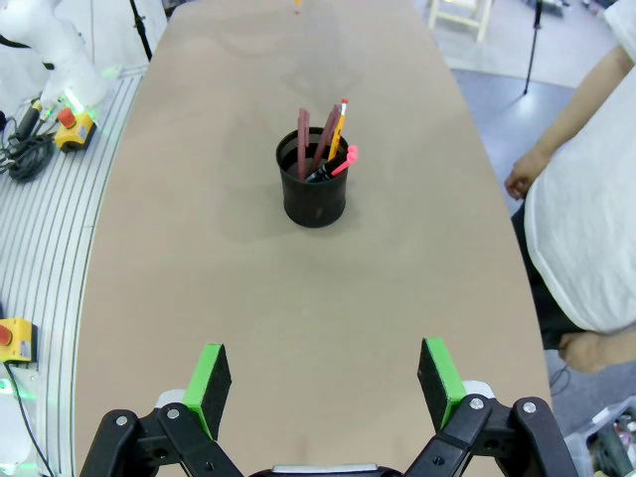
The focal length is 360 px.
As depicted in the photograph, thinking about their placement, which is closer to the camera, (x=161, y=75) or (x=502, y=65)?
(x=161, y=75)

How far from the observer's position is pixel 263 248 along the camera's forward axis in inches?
17.76

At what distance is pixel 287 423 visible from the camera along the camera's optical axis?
1.186 ft

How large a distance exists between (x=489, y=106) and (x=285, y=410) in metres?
2.142

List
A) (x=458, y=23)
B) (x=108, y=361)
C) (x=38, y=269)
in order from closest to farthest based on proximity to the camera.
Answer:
1. (x=108, y=361)
2. (x=38, y=269)
3. (x=458, y=23)

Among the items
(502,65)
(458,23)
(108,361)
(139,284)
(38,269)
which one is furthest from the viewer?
(458,23)

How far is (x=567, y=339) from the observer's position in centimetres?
54.1

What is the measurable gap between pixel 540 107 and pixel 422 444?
93.12 inches

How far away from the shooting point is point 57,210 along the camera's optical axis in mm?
639

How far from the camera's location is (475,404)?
0.090 metres

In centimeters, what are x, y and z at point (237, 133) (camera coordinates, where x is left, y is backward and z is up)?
(12.6, -53.6, 17.9)

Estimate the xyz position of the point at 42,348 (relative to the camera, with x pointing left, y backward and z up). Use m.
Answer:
(0.510, -0.513, -0.184)

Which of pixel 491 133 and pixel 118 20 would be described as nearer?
pixel 118 20

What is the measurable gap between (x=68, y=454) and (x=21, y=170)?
657 millimetres

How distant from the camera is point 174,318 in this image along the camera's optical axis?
0.412 meters

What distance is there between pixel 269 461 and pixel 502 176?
1777 mm

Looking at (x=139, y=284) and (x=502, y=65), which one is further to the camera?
(x=502, y=65)

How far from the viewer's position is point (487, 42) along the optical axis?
7.324 ft

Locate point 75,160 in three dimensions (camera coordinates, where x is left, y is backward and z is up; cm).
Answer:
(56.9, -69.7, 20.6)

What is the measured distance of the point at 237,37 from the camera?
659 mm

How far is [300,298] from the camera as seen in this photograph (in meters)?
0.424

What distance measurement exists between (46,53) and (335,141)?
74.4cm

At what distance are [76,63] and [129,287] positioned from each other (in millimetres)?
632
